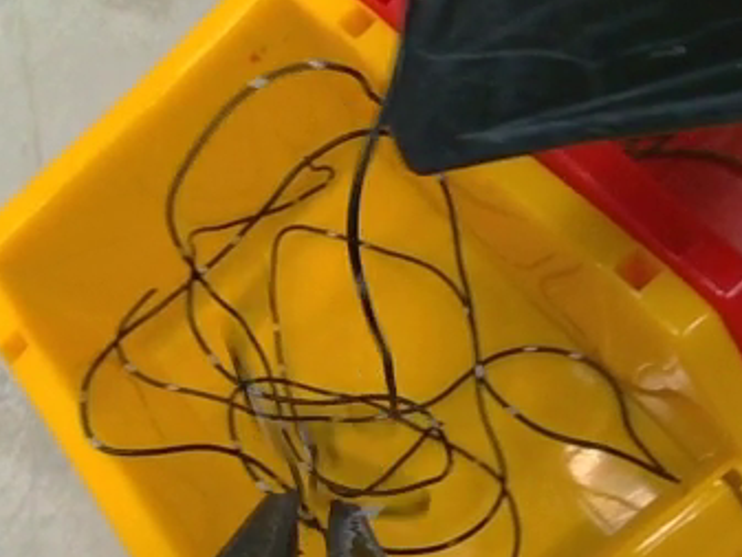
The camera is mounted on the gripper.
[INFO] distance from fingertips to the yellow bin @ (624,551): 3in.
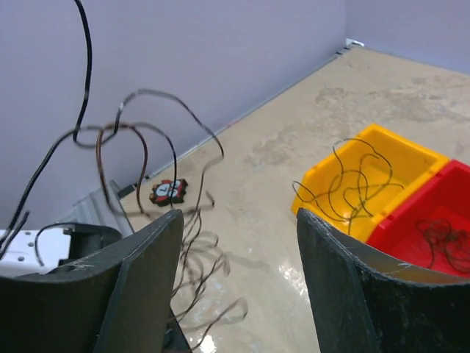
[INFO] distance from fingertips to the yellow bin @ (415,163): 14in.
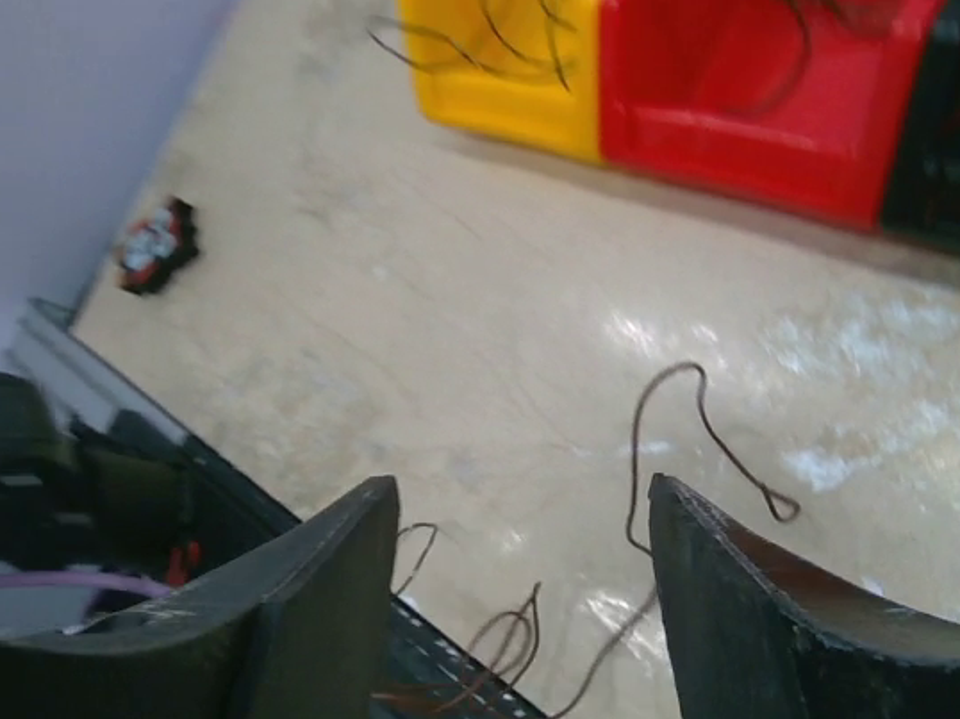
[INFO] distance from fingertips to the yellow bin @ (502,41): 12in.
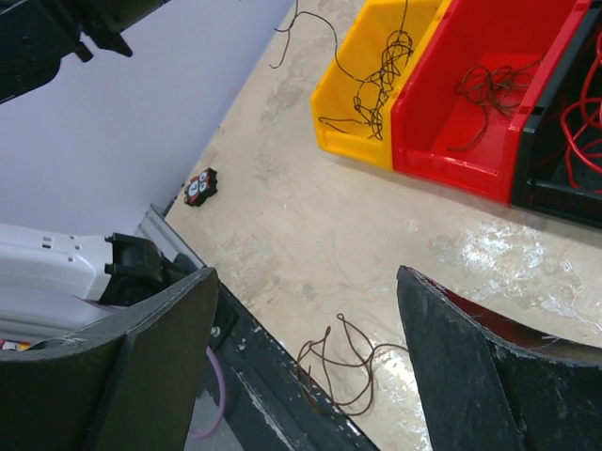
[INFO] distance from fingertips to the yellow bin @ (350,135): 12in.
